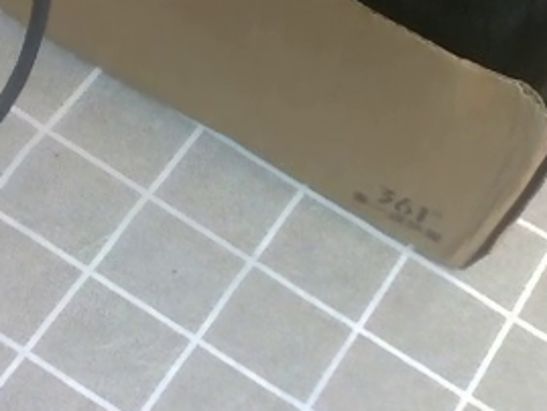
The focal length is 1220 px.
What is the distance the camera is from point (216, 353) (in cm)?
45.1

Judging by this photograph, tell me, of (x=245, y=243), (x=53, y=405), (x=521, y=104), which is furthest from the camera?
(x=245, y=243)

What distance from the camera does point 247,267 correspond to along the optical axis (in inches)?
18.45

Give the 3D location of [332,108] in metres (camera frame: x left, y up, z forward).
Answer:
(-0.021, 0.034, 0.427)

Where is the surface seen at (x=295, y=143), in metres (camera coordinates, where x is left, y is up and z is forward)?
(-0.008, 0.023, 0.462)

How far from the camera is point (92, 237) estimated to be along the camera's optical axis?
46.6 cm

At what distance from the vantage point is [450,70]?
37.3cm

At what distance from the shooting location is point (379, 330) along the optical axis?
0.465 m

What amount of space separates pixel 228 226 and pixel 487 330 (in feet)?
0.354

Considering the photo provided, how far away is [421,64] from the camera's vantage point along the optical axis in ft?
1.241

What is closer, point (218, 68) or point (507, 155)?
point (507, 155)

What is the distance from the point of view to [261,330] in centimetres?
45.8

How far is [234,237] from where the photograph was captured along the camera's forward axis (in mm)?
474

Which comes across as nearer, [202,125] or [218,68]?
[218,68]

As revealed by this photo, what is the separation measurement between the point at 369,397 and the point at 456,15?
0.159 metres

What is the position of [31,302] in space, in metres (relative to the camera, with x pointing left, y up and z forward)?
(0.089, -0.036, 0.451)

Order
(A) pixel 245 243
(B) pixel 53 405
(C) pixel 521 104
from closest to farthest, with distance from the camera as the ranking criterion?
(C) pixel 521 104 → (B) pixel 53 405 → (A) pixel 245 243

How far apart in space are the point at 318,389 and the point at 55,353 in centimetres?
9.7

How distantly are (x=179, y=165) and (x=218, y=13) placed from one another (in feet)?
0.283

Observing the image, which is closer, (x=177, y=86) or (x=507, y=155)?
(x=507, y=155)

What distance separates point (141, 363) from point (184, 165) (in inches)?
3.31

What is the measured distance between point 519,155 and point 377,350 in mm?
107

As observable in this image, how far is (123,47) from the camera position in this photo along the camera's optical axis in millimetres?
473
